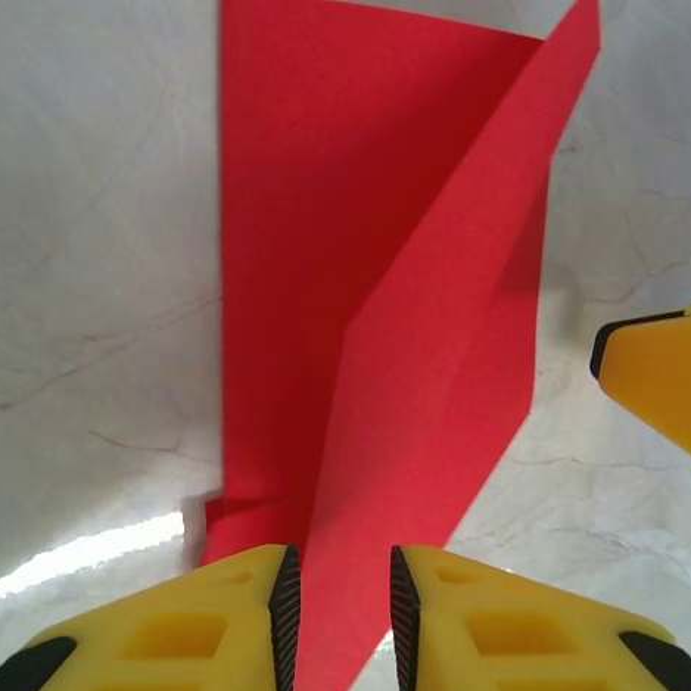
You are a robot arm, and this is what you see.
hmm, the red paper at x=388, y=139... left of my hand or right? right
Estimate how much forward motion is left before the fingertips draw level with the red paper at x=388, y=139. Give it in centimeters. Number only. 6.6
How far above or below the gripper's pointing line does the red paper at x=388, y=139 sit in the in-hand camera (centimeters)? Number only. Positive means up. 6.0
